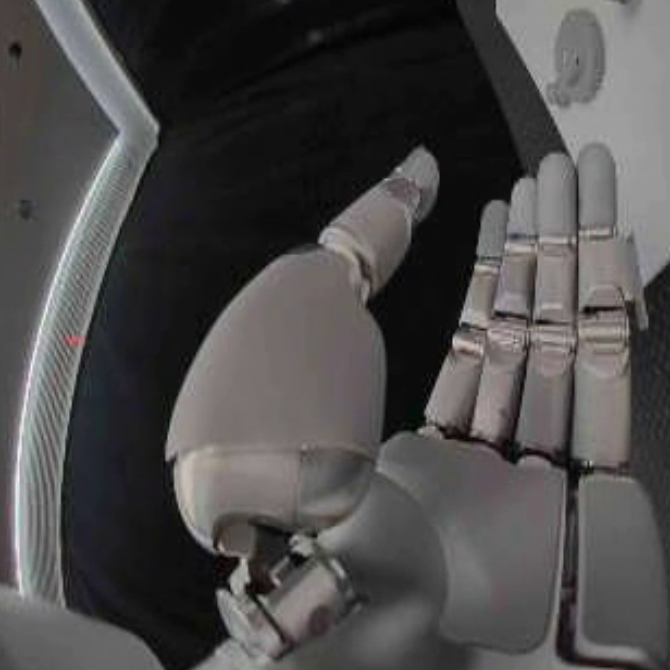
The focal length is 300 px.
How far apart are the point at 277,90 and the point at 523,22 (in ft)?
4.378

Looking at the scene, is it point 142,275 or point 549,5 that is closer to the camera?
point 549,5

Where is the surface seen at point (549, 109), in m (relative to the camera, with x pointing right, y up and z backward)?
(0.209, 0.178, -0.204)

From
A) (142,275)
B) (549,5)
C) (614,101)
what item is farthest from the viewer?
(142,275)

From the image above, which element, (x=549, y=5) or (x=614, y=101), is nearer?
(x=614, y=101)

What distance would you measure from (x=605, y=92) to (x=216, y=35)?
157.3 cm

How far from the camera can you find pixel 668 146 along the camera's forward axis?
0.074 metres

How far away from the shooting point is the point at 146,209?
1256mm

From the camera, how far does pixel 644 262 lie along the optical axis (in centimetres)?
12.0

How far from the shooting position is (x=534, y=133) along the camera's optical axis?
26.0cm

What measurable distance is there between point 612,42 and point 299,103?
129.3 centimetres

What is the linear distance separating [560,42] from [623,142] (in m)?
0.084

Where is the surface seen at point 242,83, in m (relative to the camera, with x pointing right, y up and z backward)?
(-0.557, 1.031, -1.342)

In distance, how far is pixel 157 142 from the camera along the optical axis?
4.819ft

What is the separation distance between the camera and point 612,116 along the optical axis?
11.4 cm

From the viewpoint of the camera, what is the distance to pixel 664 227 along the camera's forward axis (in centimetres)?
9.4

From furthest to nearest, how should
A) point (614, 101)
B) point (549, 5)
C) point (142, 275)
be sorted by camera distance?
point (142, 275)
point (549, 5)
point (614, 101)

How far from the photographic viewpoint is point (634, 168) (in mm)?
109

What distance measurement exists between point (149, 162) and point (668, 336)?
1980 millimetres

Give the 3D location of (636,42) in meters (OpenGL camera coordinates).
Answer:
(0.162, 0.127, -0.069)

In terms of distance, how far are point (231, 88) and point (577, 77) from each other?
1.705m

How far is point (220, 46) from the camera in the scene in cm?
110.3
